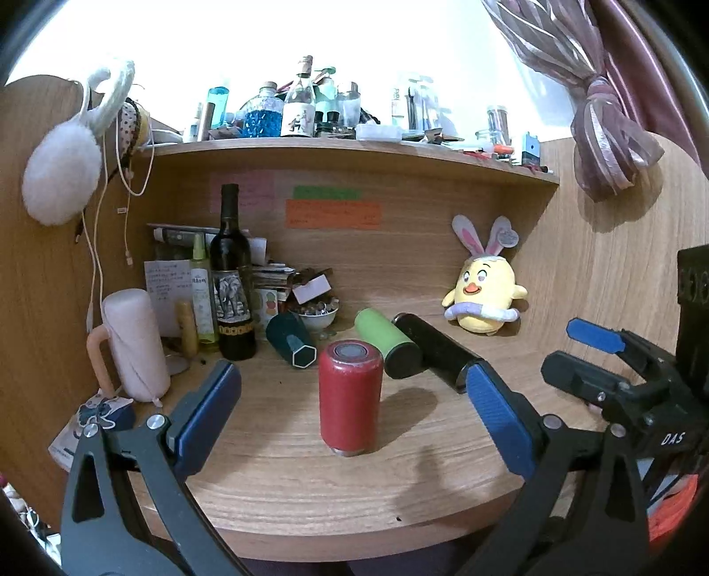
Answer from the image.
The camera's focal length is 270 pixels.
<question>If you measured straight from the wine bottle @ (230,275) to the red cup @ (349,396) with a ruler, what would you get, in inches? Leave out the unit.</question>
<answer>11.0</answer>
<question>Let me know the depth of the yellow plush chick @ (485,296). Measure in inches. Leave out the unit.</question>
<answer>21.2</answer>
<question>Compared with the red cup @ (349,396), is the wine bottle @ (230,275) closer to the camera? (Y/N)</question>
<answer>N.</answer>
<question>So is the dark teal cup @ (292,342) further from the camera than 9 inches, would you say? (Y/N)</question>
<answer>Y.</answer>
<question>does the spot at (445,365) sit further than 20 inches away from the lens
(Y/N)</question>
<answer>N.</answer>
